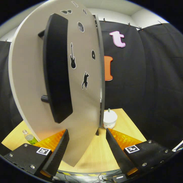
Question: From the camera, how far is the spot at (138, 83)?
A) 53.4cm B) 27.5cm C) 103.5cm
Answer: B

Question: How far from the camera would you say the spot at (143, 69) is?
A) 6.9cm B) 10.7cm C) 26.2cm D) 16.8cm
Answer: C

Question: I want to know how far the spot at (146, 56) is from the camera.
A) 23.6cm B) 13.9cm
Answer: A

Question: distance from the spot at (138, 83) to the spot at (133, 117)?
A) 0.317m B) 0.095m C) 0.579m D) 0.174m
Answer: D

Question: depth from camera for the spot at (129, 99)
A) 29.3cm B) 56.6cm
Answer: A

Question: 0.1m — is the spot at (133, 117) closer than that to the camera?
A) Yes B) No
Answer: B

